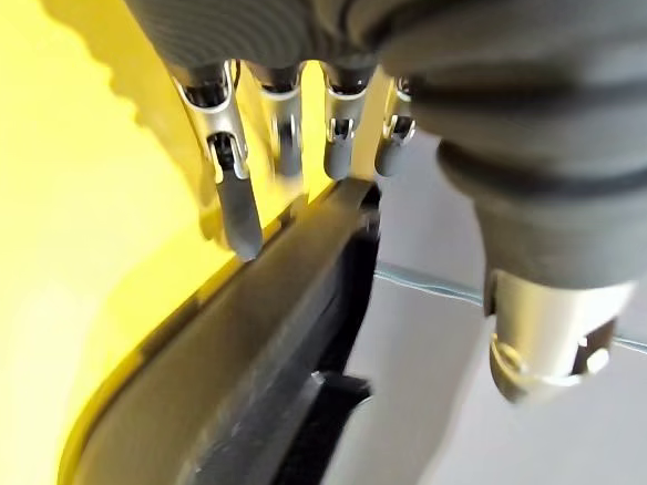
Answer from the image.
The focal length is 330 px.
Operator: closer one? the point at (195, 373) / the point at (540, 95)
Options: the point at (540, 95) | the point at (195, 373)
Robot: the point at (540, 95)
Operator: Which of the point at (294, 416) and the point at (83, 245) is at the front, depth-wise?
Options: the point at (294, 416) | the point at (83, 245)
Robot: the point at (83, 245)
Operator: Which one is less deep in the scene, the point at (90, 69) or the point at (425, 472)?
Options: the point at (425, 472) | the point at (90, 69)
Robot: the point at (90, 69)
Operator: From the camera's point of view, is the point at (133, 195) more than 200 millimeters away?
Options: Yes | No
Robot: No
